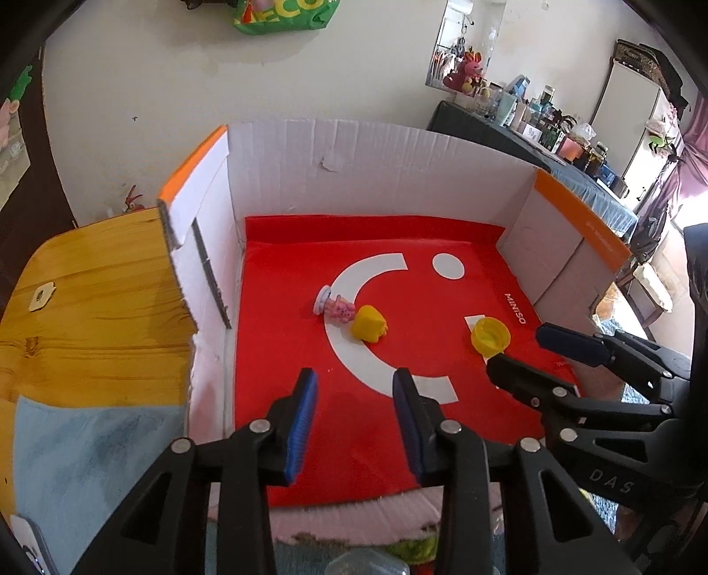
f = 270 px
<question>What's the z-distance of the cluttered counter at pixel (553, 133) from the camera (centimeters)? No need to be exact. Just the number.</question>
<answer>80</answer>
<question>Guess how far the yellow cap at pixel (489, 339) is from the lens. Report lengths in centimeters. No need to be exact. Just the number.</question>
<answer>18</answer>
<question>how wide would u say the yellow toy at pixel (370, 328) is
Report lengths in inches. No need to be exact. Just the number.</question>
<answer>1</answer>
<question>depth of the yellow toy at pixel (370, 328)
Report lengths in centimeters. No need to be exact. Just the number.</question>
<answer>17</answer>
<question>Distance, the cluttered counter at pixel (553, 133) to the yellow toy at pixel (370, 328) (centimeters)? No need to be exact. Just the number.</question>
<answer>137</answer>
